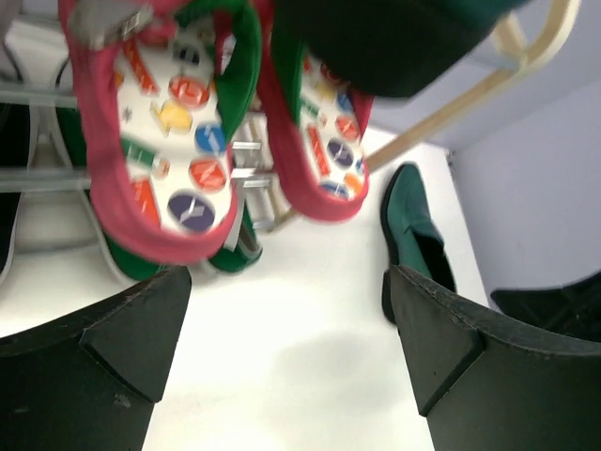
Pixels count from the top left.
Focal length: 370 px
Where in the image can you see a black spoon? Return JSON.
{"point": null}

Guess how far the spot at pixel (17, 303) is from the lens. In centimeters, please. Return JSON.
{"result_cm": 33.3}

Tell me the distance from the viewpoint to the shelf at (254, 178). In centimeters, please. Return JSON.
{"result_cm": 29.4}

